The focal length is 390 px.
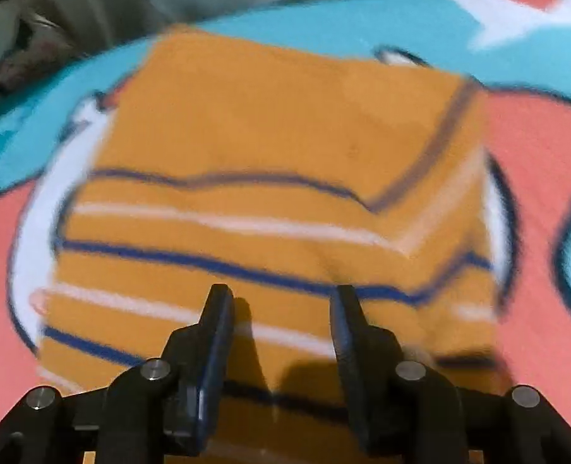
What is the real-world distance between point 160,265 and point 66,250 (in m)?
0.060

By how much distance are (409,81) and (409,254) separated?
0.096m

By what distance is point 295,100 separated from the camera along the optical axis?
7.55 inches

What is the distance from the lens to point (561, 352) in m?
0.144

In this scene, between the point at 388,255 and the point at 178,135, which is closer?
the point at 388,255

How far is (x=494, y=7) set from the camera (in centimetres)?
24.2

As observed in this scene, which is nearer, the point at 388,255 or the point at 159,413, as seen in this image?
the point at 159,413

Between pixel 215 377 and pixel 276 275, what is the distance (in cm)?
5.2

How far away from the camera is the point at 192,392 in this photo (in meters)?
0.076

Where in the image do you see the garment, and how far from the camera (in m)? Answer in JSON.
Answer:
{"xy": [276, 202], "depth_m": 0.147}

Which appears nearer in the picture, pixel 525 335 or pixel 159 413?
pixel 159 413

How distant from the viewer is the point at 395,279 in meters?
0.128

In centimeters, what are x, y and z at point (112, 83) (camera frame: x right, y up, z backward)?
(-16.5, 13.7, -32.2)

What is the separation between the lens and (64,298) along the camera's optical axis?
0.498 ft

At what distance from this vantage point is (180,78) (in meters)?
0.226

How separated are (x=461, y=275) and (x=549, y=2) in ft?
0.887

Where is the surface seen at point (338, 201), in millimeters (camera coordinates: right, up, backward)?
(20, 11, -142)

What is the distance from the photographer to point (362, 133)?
16.8 cm
